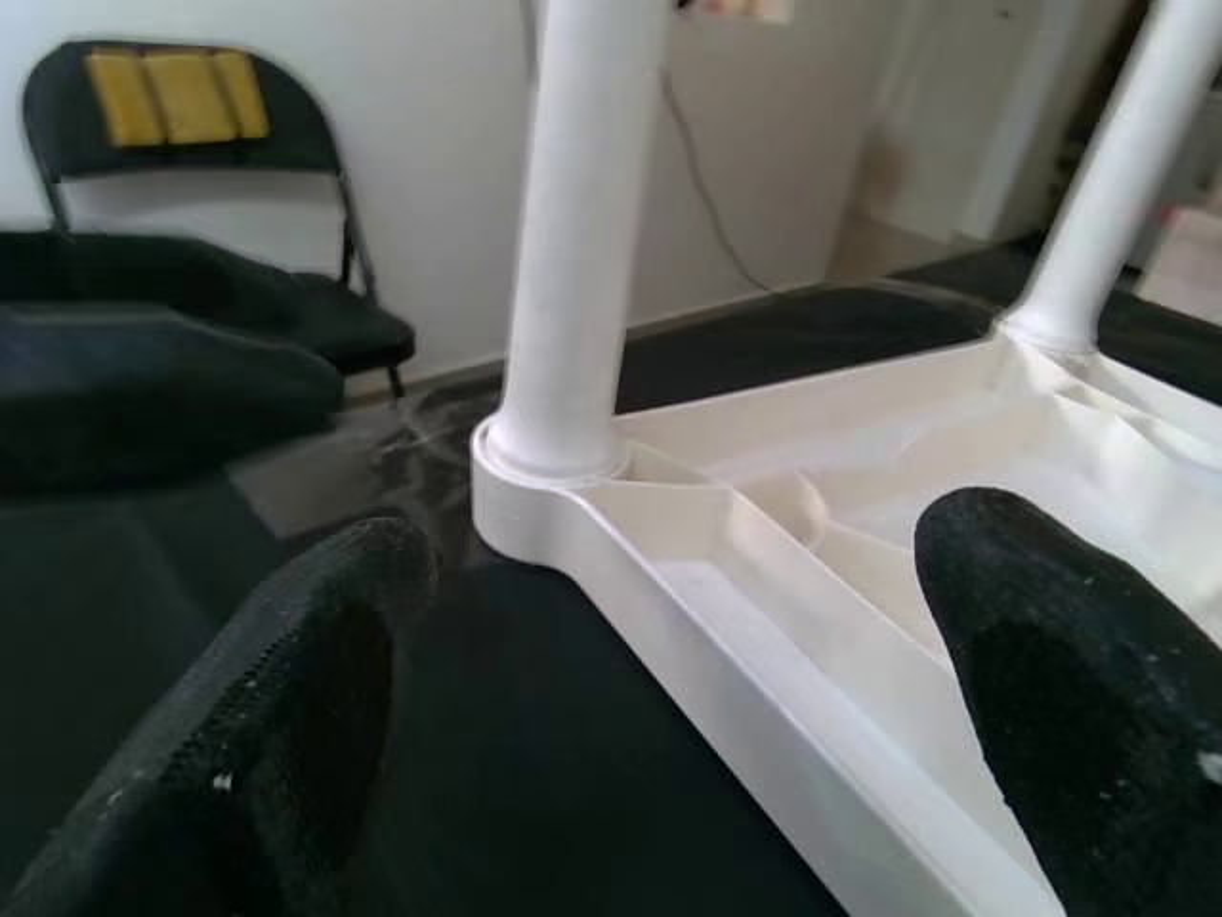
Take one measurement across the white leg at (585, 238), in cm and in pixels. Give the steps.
True size ≈ 3.8 cm
Endpoints: (522, 232), (634, 244)
Size in pixels = √((634 − 522)² + (244 − 232)²) = 113 px
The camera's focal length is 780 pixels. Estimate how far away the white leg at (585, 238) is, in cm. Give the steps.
Depth = focal length × true size / size in pixels = 780 × 3.8 / 113 = 26.2 cm
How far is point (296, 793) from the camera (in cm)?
6.6
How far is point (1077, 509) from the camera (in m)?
0.36
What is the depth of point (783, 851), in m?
0.20
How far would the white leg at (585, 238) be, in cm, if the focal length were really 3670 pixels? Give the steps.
Depth = focal length × true size / size in pixels = 3670 × 3.8 / 113 = 123.4 cm
